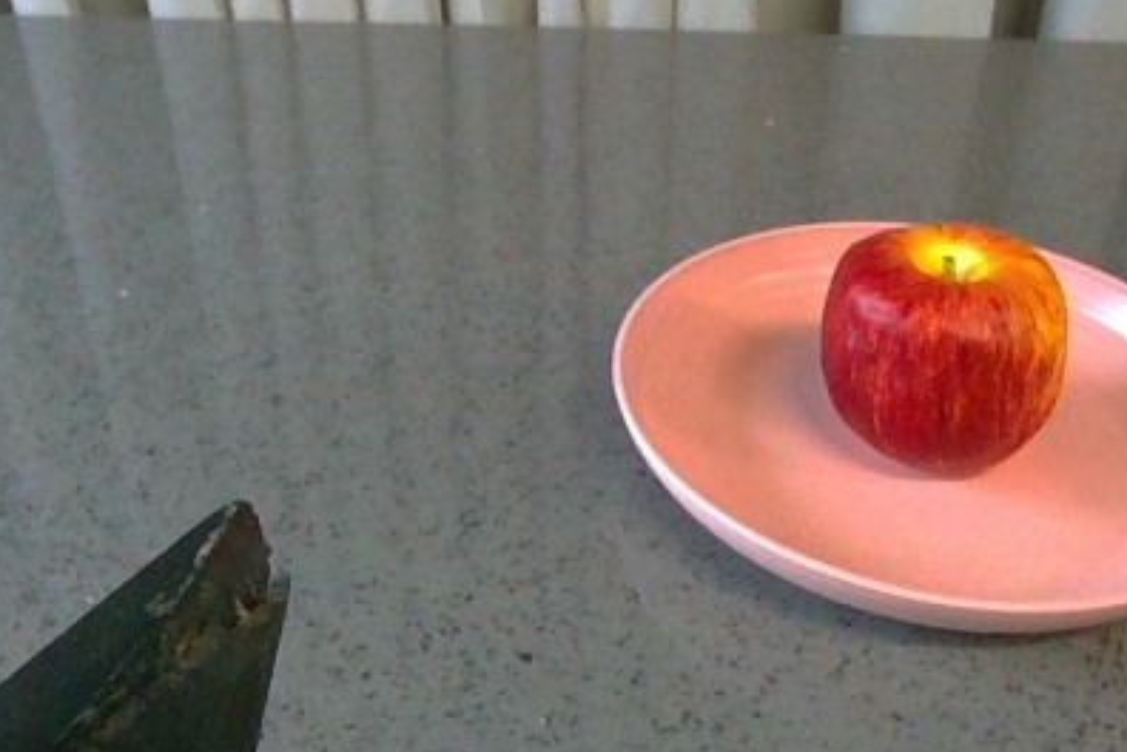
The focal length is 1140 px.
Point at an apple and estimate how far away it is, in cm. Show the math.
Location: (943, 320)
Edge pixels: (943, 223), (943, 477)
Size in the image = 477 - 223 = 254 px
Real size ~ 7.4 cm
Distance = focal length * real size / size in the image = 1140 * 7.4 / 254 = 33.2 cm
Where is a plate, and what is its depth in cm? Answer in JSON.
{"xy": [1088, 531], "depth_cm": 31.6}
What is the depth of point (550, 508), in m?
0.328
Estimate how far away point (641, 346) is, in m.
0.358
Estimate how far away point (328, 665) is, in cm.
27.5
